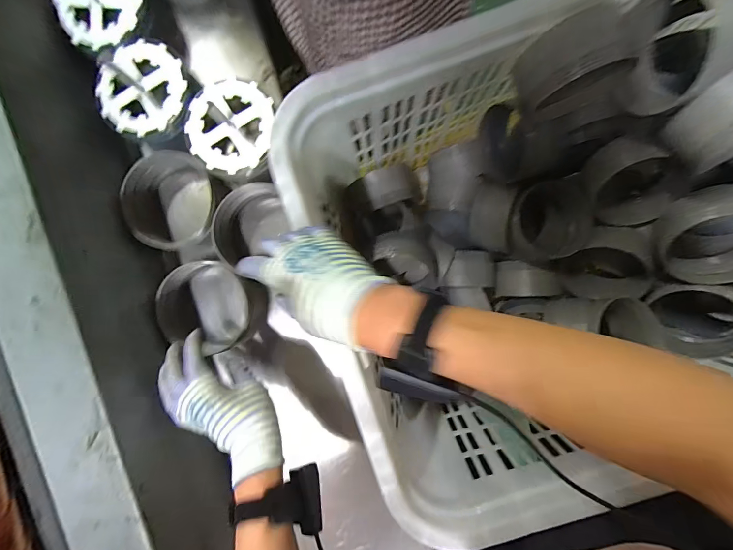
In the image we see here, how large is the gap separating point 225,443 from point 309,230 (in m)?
0.258

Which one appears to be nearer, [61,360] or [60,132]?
[61,360]

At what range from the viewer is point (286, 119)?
1.303 ft

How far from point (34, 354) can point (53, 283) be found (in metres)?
0.078

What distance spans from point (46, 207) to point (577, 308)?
0.766m

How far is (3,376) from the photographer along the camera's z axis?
0.360m

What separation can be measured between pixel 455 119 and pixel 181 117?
43.0cm

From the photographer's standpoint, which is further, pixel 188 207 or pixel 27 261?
pixel 188 207

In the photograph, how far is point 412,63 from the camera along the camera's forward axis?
0.429 m

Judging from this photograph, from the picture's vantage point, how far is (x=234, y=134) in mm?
470

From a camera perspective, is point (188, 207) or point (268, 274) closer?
point (268, 274)

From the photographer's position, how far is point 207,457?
48.5cm

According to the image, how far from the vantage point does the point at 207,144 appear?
1.533 ft

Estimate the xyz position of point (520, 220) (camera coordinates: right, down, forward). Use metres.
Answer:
(0.262, -0.093, 0.589)

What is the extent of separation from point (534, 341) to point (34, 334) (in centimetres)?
48.7

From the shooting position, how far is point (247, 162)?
0.477 m

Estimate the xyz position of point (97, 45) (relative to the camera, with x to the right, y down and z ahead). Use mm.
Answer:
(-364, -312, 468)

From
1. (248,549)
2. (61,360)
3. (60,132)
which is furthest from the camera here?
(60,132)

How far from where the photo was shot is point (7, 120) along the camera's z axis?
363mm

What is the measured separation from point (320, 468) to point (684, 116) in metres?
0.713

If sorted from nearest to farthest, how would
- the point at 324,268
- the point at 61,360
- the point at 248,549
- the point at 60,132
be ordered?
the point at 324,268 < the point at 248,549 < the point at 61,360 < the point at 60,132

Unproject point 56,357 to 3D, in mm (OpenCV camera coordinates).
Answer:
(-330, 88, 368)

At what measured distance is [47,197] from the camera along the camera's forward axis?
38.3 centimetres
